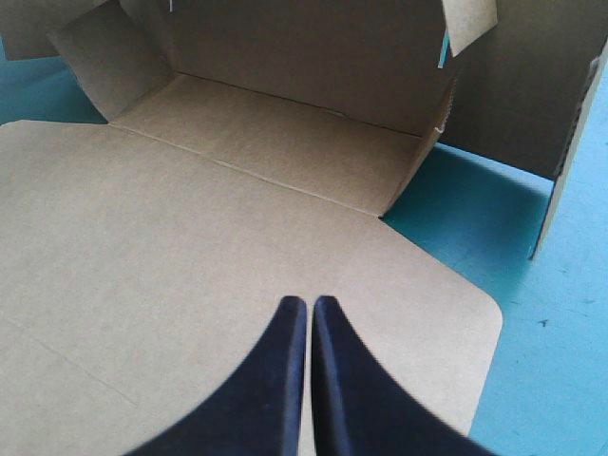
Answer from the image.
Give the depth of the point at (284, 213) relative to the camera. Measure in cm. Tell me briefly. The point at (284, 213) has a depth from the camera of 34 centimetres.
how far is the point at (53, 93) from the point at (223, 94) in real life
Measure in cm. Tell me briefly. The point at (223, 94) and the point at (53, 93) sit about 17 centimetres from each other.
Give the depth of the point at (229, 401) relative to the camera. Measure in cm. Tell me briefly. Looking through the camera, the point at (229, 401) is about 7 centimetres away.
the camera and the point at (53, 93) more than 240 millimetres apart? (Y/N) Y
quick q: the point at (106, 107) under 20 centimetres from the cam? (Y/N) N
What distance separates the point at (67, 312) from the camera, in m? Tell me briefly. The point at (67, 312) sits 0.30 metres from the camera.
